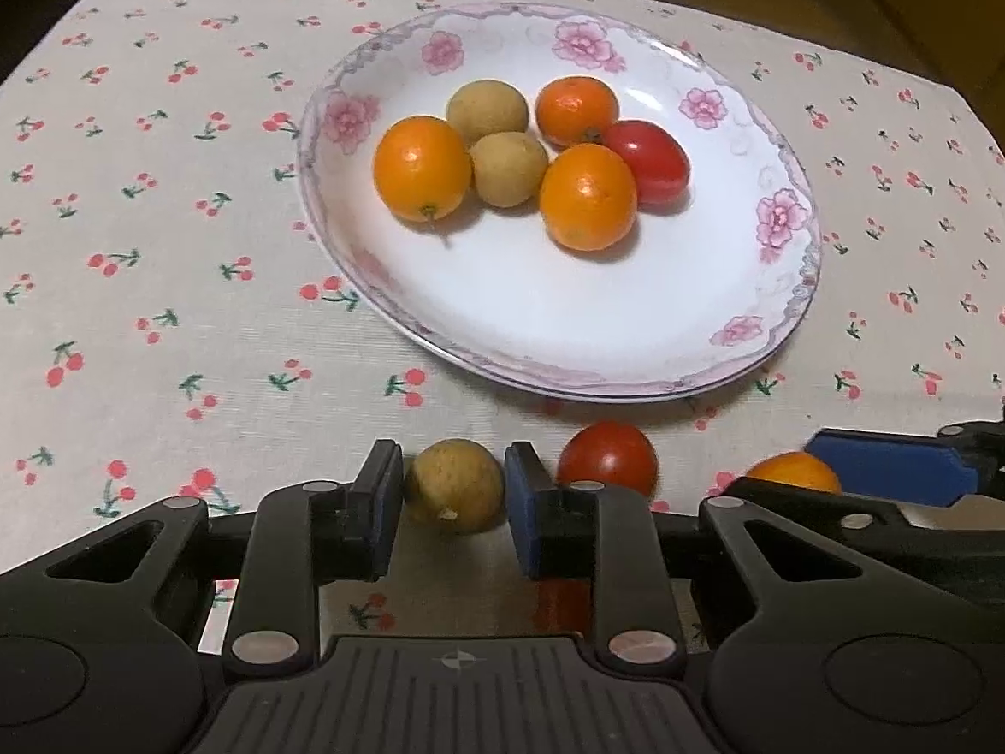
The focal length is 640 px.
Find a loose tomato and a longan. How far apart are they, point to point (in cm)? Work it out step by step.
Loose tomato: pixel (607, 459), depth ~ 16.8 cm
Longan: pixel (453, 483), depth ~ 14.9 cm
Difference in the image plane ~ 4.2 cm
Depth difference = 16.8 - 14.9 = 1.9 cm
Distance = sqrt(difference in the image plane**2 + depth difference**2) = sqrt(4.2**2 + 1.9**2) = 4.6 cm
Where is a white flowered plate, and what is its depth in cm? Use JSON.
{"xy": [546, 324], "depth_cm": 20.9}
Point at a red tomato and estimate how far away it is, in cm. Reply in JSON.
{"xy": [648, 162], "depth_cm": 22.2}
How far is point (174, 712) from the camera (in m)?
0.05
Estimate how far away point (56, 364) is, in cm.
18.6
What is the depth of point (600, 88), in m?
0.24
